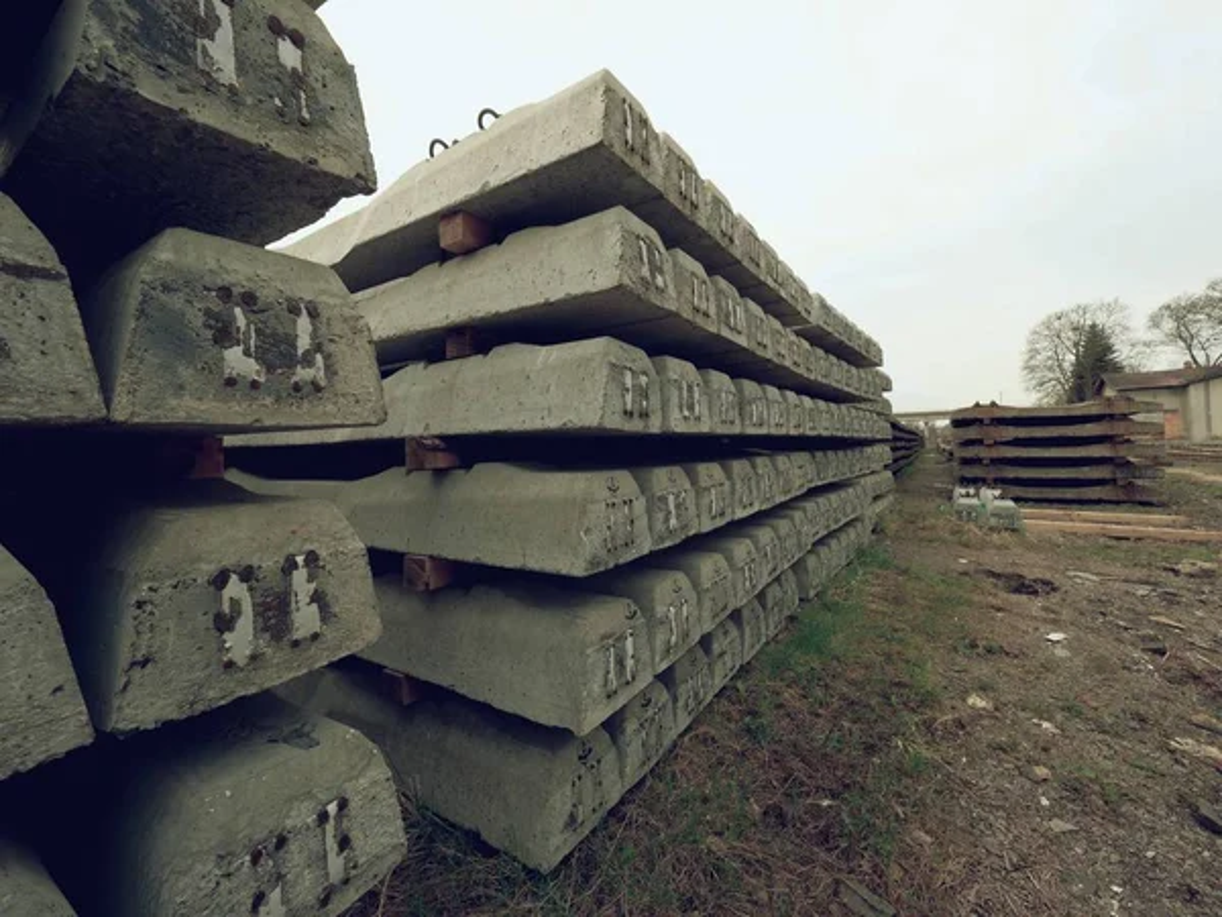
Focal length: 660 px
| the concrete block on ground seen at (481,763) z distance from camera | 52.9 inches |
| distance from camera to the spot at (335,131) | 34.3 inches |
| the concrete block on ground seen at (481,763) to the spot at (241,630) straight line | 27.4 inches |
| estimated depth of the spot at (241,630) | 31.9 inches |
